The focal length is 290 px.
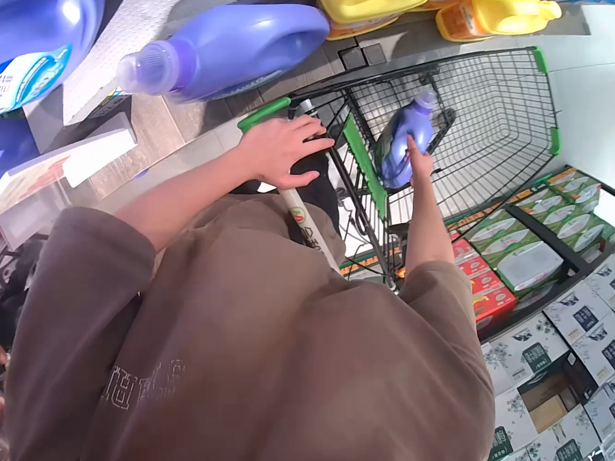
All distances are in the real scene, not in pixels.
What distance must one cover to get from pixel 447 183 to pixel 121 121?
0.92 metres

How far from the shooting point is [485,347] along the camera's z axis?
0.79m

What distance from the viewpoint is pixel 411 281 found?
371 mm

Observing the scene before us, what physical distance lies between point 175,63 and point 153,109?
31.5 centimetres

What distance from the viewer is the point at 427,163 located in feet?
2.01

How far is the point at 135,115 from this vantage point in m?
0.46

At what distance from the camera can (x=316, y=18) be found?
25.4 cm

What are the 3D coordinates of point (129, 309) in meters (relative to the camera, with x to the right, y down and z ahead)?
(-0.150, 0.067, 0.201)

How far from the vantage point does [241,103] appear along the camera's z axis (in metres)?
0.47

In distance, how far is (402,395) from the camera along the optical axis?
0.20m

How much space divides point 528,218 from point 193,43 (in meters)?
1.60

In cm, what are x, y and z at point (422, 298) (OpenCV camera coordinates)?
(14.4, 8.5, 33.1)

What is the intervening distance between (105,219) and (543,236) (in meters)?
1.56

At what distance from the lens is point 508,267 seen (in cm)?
100.7

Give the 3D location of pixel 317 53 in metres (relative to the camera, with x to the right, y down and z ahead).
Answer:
(0.020, -0.308, 0.428)

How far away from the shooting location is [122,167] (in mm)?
495
